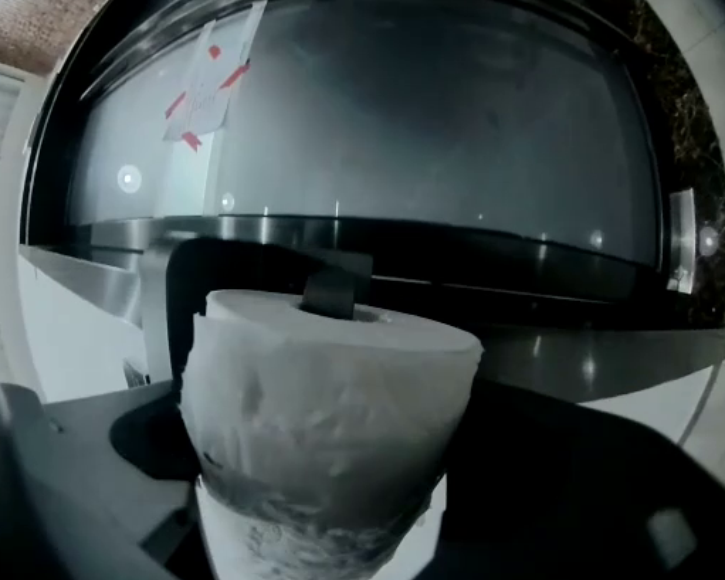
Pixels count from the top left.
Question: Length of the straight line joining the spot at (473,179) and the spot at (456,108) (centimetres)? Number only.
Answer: 14.2

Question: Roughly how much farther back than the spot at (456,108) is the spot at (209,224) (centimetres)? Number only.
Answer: 6.8

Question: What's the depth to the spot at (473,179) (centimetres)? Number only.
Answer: 33.3

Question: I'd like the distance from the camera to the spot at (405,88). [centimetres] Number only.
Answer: 31.0

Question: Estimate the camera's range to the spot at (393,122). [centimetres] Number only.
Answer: 32.5

